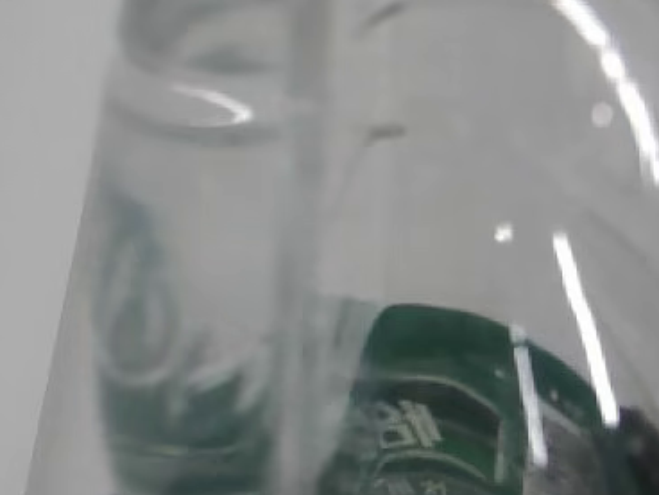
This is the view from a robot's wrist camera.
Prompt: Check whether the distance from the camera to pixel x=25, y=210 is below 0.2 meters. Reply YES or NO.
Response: NO

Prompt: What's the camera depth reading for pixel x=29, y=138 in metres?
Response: 0.411

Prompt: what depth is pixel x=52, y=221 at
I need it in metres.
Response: 0.412

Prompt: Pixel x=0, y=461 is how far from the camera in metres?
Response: 0.423

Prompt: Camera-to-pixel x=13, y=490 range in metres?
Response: 0.424

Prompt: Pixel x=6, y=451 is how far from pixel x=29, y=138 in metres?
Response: 0.143

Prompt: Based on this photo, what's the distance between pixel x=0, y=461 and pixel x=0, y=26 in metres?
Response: 0.197

